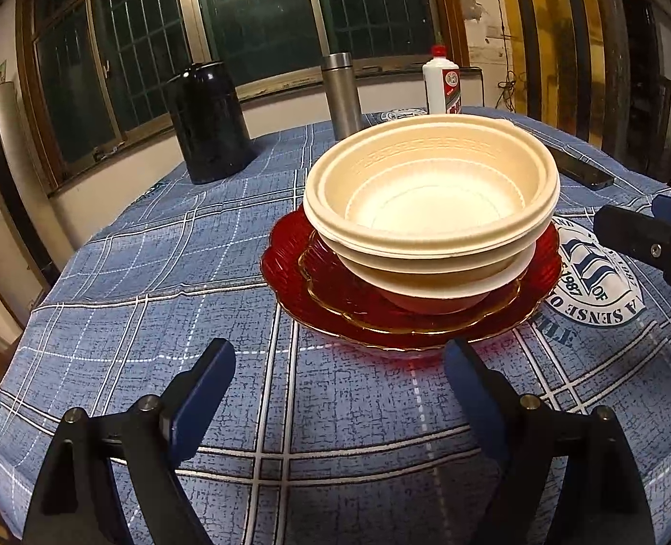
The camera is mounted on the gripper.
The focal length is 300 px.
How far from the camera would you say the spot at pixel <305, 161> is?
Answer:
About 47.2 centimeters
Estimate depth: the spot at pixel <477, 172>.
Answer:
About 17.4 centimeters
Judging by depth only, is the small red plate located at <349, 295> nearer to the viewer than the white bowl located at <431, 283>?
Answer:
No
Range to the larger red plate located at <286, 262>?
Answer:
About 19.0 centimeters
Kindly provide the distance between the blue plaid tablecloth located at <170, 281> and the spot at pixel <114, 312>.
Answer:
About 7.2 centimeters
